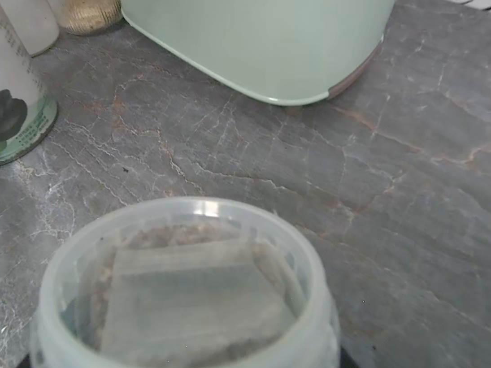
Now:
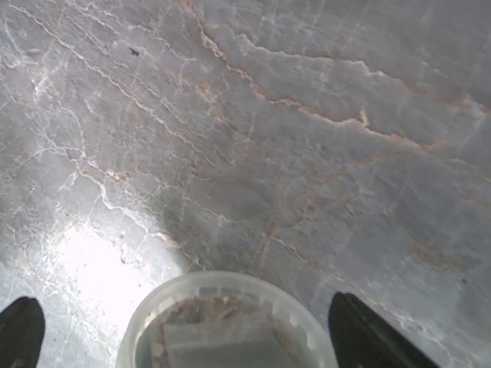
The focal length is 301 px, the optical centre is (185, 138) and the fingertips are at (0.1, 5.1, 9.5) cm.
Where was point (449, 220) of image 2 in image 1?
[349, 290]
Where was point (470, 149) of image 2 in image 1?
[350, 236]
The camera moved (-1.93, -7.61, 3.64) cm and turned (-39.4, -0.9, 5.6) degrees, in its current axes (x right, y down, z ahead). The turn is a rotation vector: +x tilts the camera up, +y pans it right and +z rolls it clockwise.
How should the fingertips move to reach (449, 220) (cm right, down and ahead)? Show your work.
Same point in image 1: (349, 290)
Lens distortion: small
Corrected for the turn = (349, 290) rotated by (39.4, 0.9, -5.6) degrees = (347, 55)
Disparity in y = 55 - 220 = -165 px
Pixels from centre = 55 - 138 = -83 px
Depth = (focal length · move down - pixels from centre · move ahead) / disparity = (301 · (-7.61) - (-83) · 3.64) / (-165) = (-2290.61 - (-302.12)) / (-165) = -1988.49 / (-165) = 12.1 cm
Right of the camera ≈ 10.7 cm
Down from the camera ≈ 3.1 cm
Offset = (right, down, depth) - fingertips = (10.7, 3.1, 12.1) - (0.1, 5.1, 9.5) = (10.6, -2.0, 2.6) cm
Is that point where the fingertips would close? no
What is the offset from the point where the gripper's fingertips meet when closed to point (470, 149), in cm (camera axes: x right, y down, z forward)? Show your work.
Same point in image 1: (350, 236)
Lens distortion: small
Corrected for the turn = (350, 236) rotated by (39.4, 0.9, -5.6) degrees = (361, 2)
Disparity in y = 2 - 149 = -147 px
Pixels from centre = 2 - 138 = -136 px
Depth = (focal length · move down - pixels from centre · move ahead) / disparity = (301 · (-7.61) - (-136) · 3.64) / (-147) = (-2290.61 - (-495.04)) / (-147) = -1795.57 / (-147) = 12.2 cm
Right of the camera = (x - centre x) · depth / focal length = (470 - 185) · 12.2 / 301 = 11.6 cm
Down from the camera = (y - centre y) · depth / focal length = (149 - 138) · 12.2 / 301 = 0.4 cm
Offset = (right, down, depth) - fingertips = (11.6, 0.4, 12.2) - (0.1, 5.1, 9.5) = (11.5, -4.7, 2.7) cm
Is that point where the fingertips would close? no
